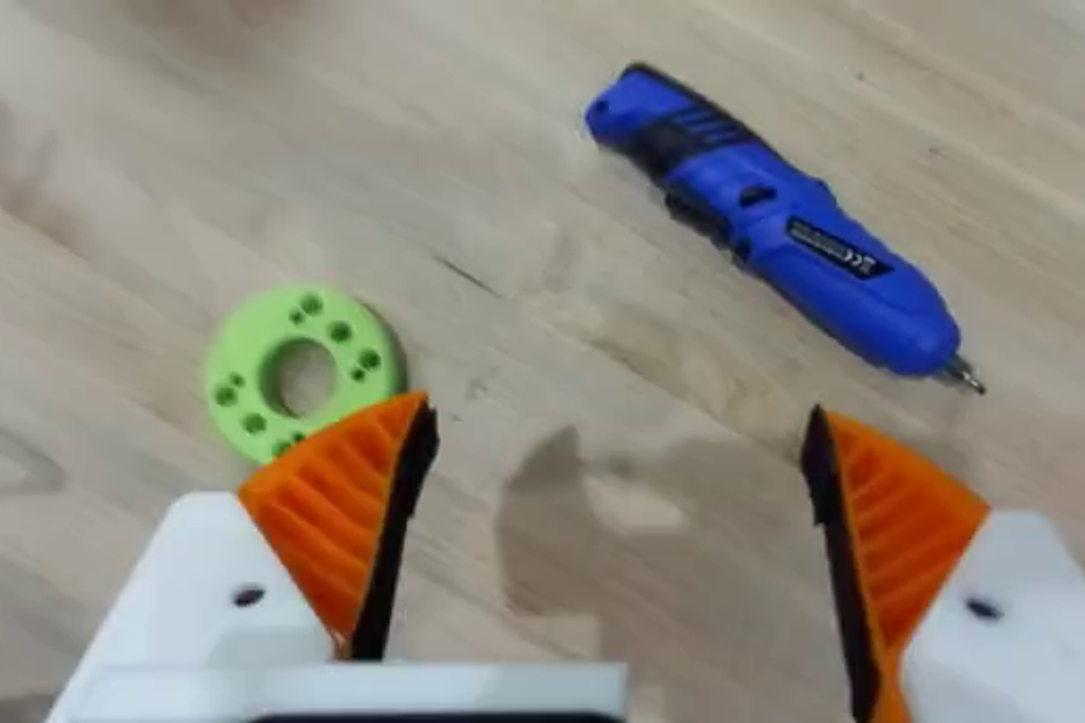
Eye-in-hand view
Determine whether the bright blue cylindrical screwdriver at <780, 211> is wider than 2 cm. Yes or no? yes
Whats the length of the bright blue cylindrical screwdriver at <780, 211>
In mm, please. It's 228 mm long.
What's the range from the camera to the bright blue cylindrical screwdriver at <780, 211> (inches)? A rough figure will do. The depth is 14 in.
